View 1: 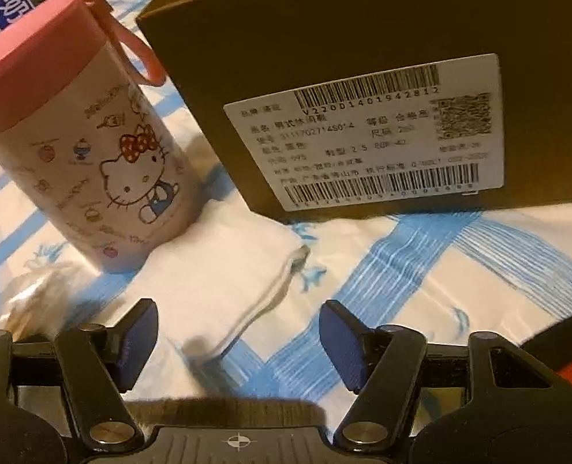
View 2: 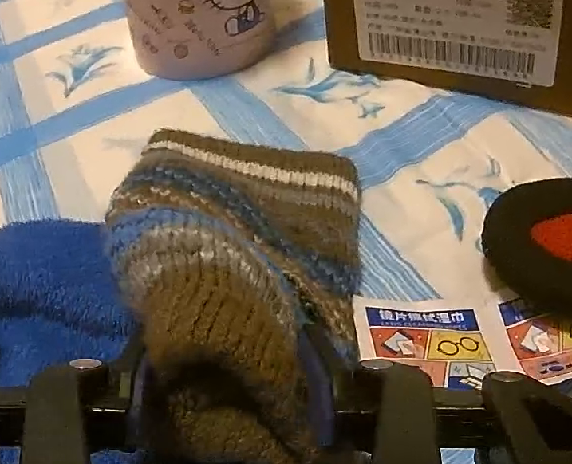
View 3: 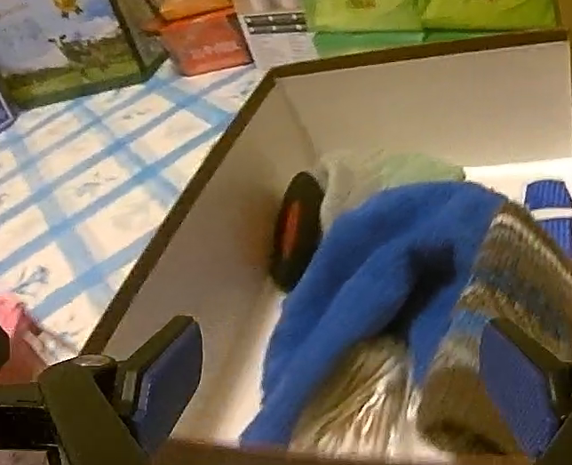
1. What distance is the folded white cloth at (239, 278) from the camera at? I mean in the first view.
7.9 inches
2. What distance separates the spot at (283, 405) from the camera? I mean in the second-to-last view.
4.7 inches
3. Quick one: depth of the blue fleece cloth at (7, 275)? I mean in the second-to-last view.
7.3 inches
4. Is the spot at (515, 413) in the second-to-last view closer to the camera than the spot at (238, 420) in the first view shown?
yes
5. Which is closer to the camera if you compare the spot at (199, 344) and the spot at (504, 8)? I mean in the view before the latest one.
the spot at (199, 344)
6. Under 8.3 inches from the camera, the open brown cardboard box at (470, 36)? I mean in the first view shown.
yes
